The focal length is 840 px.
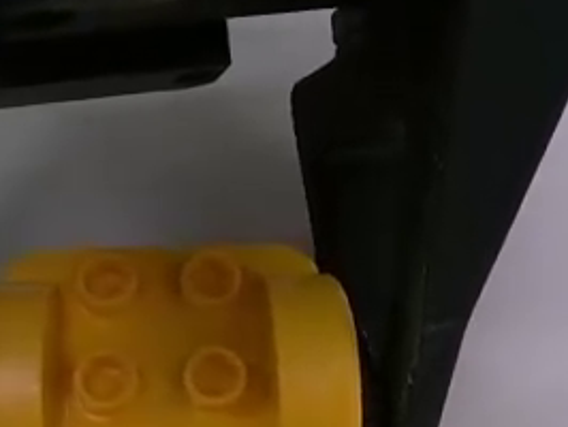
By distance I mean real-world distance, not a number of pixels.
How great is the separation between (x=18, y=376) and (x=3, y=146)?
78mm

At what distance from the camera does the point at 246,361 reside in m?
0.119

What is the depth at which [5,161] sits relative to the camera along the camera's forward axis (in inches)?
6.71

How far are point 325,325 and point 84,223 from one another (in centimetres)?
6.7

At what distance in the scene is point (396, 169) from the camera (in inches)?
4.65

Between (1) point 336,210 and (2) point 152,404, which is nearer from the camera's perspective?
(2) point 152,404

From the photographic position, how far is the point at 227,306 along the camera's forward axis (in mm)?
122

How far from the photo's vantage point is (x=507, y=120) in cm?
11.0

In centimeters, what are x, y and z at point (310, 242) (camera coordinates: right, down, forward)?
(0.5, 0.6, 16.7)

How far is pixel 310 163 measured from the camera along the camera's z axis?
0.153 metres

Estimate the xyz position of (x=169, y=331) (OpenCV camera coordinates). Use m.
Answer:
(-0.017, 0.017, 0.120)

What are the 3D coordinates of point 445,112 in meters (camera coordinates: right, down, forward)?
(0.019, -0.012, 0.108)

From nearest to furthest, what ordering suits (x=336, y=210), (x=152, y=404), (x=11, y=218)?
(x=152, y=404) < (x=336, y=210) < (x=11, y=218)

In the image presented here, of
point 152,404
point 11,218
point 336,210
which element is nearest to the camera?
point 152,404

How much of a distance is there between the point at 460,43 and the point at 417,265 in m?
0.028

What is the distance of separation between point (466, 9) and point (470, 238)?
1.12 inches

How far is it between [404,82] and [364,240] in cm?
2.6

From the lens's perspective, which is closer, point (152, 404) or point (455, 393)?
point (152, 404)

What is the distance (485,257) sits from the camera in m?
0.116

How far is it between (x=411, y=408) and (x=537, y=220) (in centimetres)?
6.7

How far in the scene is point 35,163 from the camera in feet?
0.561

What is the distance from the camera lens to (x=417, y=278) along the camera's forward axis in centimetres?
11.5
